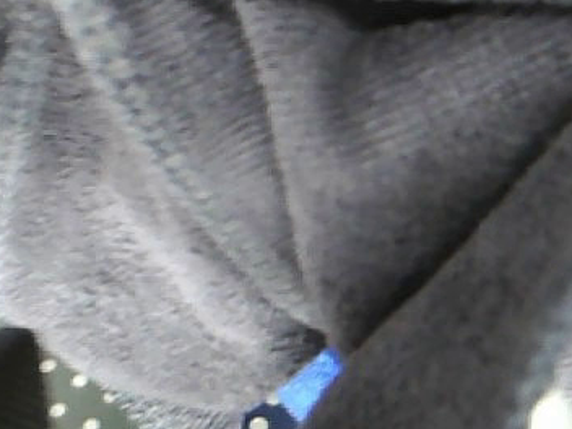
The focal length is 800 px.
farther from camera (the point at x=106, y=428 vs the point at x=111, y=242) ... point at x=106, y=428
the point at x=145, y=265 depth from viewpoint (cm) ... 15
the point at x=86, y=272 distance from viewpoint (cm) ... 15
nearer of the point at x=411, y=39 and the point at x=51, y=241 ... point at x=411, y=39
